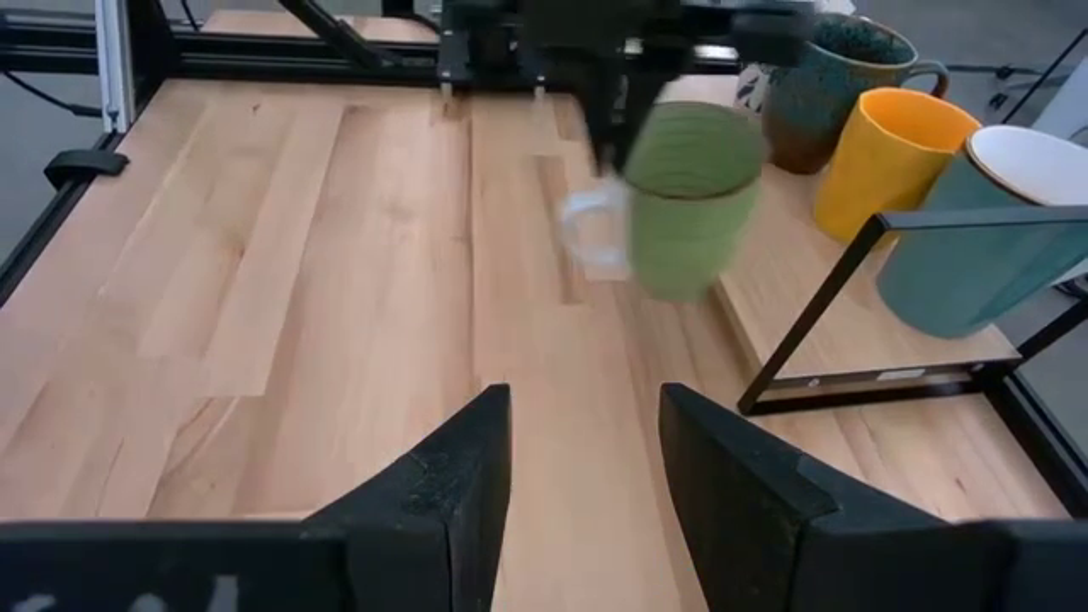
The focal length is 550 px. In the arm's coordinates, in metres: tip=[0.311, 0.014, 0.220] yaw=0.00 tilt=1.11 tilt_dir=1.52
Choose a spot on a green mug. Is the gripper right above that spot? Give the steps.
Green mug: pixel (687, 201)
Spot straight below the gripper: below the picture
Gap right in the picture ≈ 0.075 m
Gap up in the picture ≈ 0.179 m
Picture right, in the arm's axes = (cos(yaw), sin(yaw)) = (cos(0.00), sin(0.00)) = (1.000, 0.000)
Picture up, in the arm's axes = (-sin(yaw), cos(yaw)) = (0.000, 1.000)
Move = gap right * picture right + gap up * picture up = 0.075 * (1.000, 0.000) + 0.179 * (0.000, 1.000) = (0.075, 0.179) m
New position = tip + move = (0.311, 0.014) + (0.075, 0.179) = (0.386, 0.193) m
Length of the move = sqrt(0.075^2 + 0.179^2) = 0.194 m
Lined up (within 0.02 m)? 0.194 >= 0.02, so no
